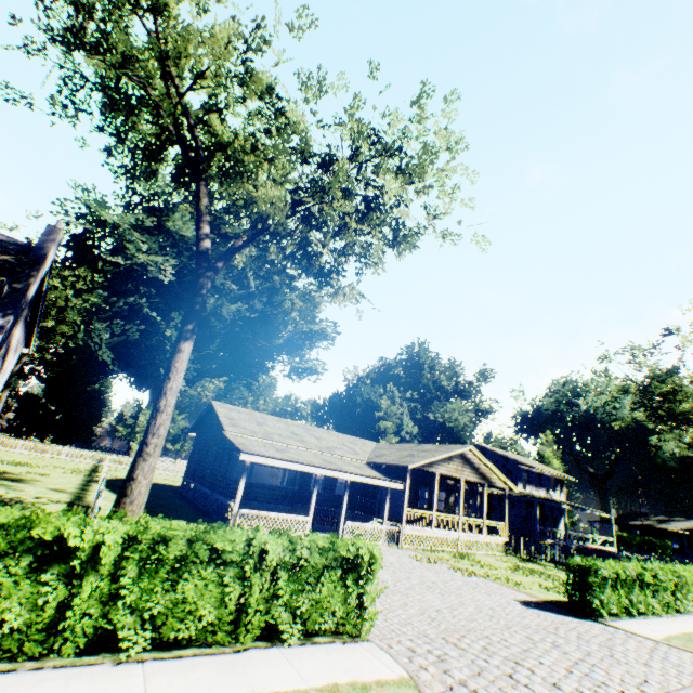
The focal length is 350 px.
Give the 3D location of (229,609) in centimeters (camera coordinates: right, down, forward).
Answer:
(-204, 457, 603)

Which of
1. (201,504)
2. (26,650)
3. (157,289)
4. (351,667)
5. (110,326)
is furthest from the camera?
(157,289)

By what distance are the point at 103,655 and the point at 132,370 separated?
4310cm

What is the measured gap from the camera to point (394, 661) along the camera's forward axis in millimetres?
6441

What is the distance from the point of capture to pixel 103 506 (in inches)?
634

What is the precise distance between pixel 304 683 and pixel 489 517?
36.2 meters

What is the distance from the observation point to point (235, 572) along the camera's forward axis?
6.22 m

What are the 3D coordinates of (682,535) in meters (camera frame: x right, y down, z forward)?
(53.09, 29.84, 54.72)

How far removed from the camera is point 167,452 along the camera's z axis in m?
70.0

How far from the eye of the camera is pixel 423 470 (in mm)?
23422

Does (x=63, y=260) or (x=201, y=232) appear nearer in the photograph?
(x=201, y=232)

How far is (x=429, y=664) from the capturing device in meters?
6.65

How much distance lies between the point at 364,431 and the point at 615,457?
200 feet

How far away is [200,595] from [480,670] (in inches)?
219

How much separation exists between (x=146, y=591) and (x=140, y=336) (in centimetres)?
4022

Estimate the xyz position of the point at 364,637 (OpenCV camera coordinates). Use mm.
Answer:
(368, 5982, 7129)

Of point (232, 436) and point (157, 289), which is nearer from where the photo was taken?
point (232, 436)

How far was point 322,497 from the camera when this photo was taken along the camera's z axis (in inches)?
921

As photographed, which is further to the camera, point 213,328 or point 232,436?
point 213,328

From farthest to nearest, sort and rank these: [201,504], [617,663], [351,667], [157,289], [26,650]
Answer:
[157,289] → [201,504] → [617,663] → [351,667] → [26,650]

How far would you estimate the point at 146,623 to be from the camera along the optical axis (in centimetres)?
554

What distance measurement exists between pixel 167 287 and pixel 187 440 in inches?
1052

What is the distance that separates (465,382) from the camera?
68.9m
